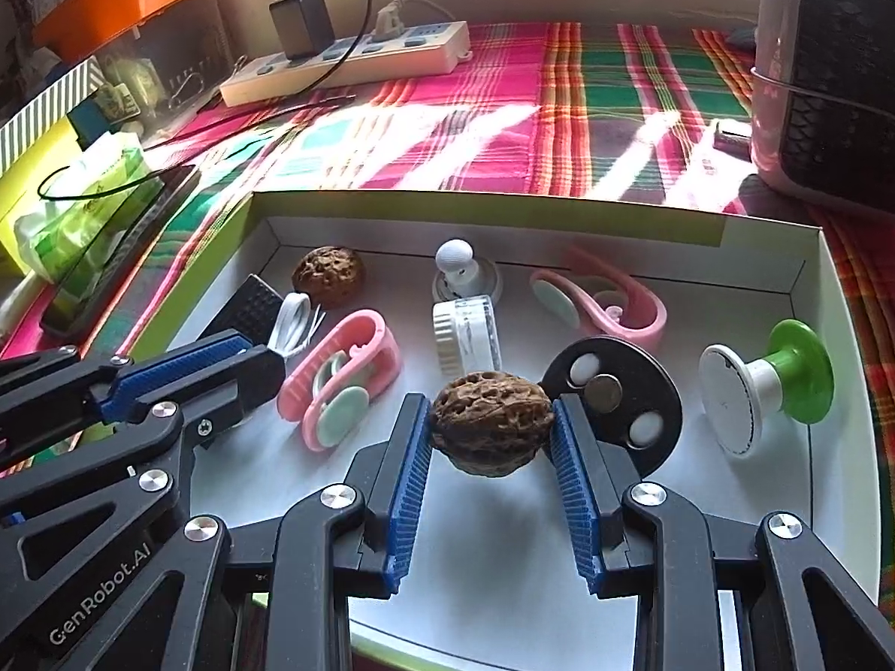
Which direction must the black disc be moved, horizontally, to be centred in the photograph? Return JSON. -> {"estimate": "left"}
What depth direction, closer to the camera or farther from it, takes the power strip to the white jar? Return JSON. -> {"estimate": "closer"}
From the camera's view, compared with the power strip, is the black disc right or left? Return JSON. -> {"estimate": "right"}
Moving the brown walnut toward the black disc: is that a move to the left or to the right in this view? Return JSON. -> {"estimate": "right"}
